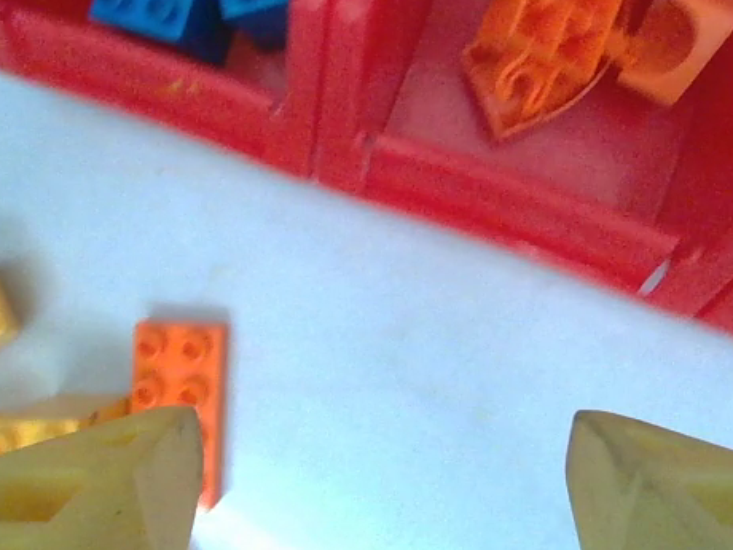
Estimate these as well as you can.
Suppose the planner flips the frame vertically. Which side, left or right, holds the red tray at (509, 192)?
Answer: Right
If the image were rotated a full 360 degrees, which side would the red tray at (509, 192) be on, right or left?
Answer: Right
